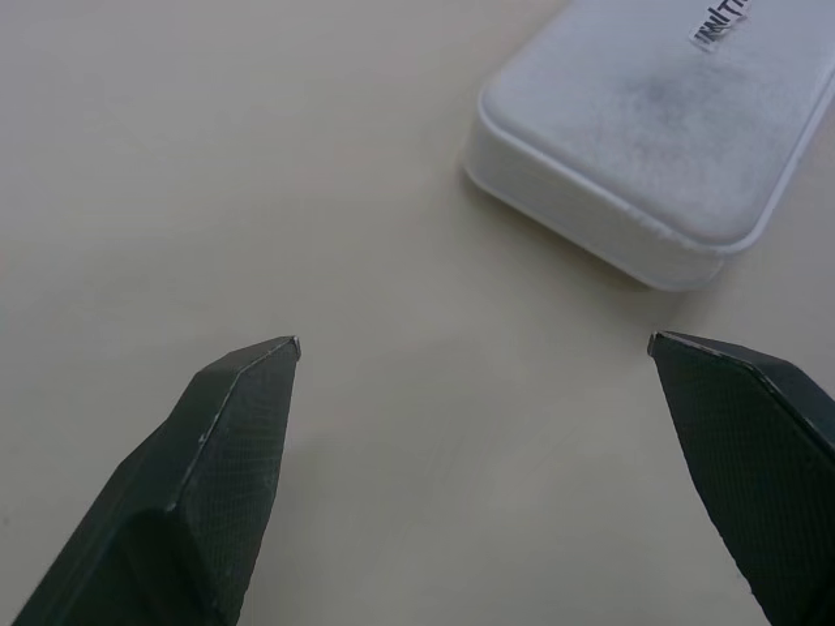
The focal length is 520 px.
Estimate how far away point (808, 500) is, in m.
0.061
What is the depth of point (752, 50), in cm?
15.9
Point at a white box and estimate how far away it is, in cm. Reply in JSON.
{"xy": [666, 145], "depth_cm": 13.9}
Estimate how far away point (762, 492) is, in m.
0.068
